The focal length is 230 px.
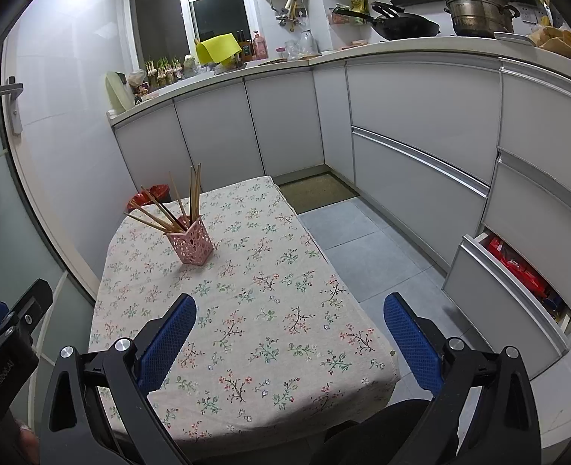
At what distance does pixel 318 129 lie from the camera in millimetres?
1349

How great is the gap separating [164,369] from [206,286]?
0.431 metres

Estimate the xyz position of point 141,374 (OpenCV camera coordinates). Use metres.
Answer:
(-0.051, 0.050, 0.058)

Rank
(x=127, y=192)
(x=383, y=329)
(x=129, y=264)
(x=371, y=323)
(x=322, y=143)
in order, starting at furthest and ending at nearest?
(x=322, y=143) > (x=127, y=192) > (x=383, y=329) > (x=129, y=264) > (x=371, y=323)

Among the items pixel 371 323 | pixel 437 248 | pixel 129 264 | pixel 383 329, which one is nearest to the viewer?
pixel 371 323

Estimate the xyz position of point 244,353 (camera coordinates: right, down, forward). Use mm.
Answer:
(-68, 196, 338)

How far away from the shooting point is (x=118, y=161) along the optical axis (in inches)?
40.34

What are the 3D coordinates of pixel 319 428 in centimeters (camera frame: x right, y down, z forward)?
(5.8, 35.4, 30.4)

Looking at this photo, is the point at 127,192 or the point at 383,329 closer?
the point at 383,329

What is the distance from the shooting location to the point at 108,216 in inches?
33.24

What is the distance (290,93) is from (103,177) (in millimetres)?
1110

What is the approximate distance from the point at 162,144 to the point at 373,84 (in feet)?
3.704

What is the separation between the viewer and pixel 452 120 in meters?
0.452

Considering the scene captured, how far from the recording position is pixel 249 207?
714 millimetres

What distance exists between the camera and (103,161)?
2.816 feet

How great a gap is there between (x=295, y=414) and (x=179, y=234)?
422mm

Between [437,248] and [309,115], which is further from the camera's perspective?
[309,115]

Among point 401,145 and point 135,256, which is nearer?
point 135,256

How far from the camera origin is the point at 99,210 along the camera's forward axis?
773 millimetres

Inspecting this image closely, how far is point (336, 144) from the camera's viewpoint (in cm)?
123.4

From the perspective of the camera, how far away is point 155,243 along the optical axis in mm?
652

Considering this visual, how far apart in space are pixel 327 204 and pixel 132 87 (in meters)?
1.714

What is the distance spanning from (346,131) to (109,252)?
1.156 meters
